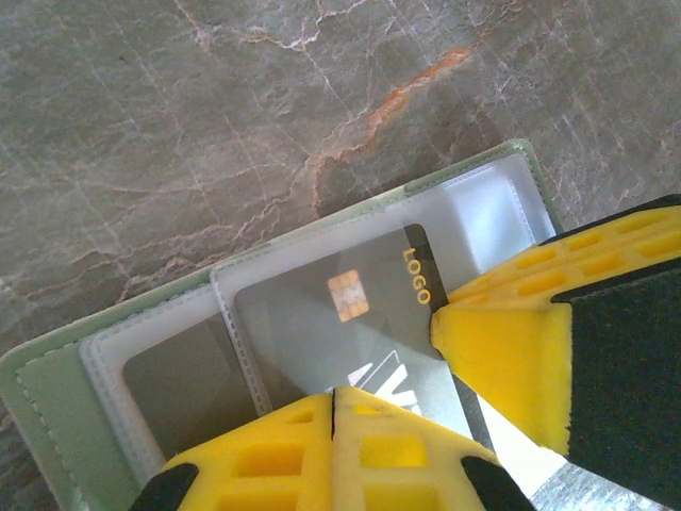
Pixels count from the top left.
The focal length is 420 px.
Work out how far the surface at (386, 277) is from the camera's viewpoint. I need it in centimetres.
11.2
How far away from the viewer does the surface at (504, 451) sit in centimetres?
12.8
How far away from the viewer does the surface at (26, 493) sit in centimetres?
7.8
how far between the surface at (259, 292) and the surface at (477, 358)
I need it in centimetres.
5.5
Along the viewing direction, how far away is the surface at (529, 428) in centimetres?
9.0
